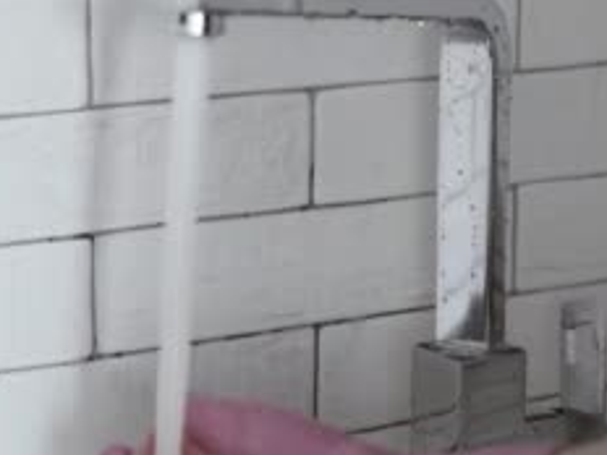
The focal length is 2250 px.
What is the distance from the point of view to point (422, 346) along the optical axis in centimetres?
143

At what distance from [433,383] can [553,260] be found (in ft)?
0.61

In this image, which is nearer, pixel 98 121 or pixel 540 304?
pixel 98 121

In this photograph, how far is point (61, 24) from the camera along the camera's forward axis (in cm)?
130

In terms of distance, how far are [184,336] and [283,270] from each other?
22 cm

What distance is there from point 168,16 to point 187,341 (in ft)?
0.71

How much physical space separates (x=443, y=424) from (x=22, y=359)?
0.90ft

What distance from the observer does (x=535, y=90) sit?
153cm

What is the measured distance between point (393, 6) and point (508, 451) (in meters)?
0.38

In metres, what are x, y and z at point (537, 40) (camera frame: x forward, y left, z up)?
(1.52, -0.16, 0.13)

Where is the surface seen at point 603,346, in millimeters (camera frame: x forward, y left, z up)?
(1453, -194, -77)

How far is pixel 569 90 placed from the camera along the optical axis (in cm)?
155

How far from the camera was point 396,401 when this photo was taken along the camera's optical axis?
1.49 m

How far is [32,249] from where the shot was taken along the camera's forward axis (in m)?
1.32

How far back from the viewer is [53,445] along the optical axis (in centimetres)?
135

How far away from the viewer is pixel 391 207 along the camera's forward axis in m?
1.46

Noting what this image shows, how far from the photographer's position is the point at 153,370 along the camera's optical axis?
1370 mm

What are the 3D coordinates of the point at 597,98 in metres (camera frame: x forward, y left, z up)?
(1.56, -0.20, 0.09)

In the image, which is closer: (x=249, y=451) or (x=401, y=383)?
(x=249, y=451)

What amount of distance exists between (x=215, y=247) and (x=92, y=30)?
16 centimetres

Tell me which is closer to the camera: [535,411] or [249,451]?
[249,451]
